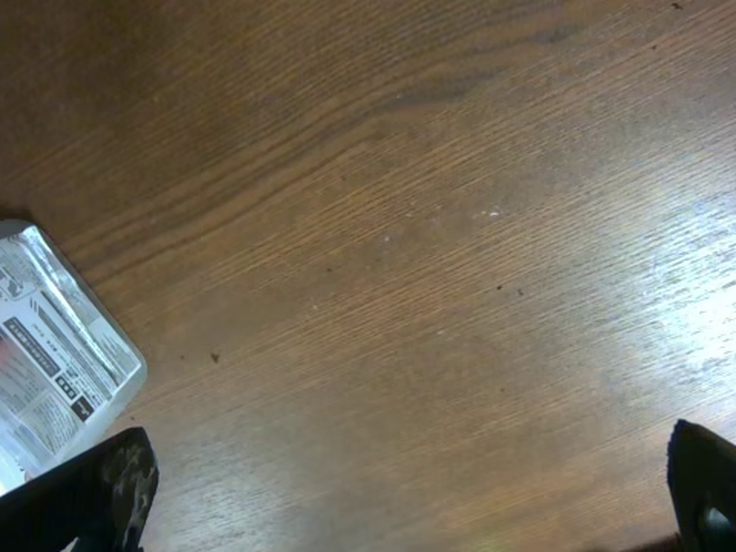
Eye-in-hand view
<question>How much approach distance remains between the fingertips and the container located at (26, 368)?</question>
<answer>103 mm ahead.</answer>
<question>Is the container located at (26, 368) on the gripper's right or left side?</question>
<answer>That's left.</answer>
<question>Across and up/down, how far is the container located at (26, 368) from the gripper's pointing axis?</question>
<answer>Go 158 mm to the left and 54 mm down.</answer>
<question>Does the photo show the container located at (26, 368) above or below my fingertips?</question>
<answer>The container located at (26, 368) appears above the fingertips in the photo.</answer>
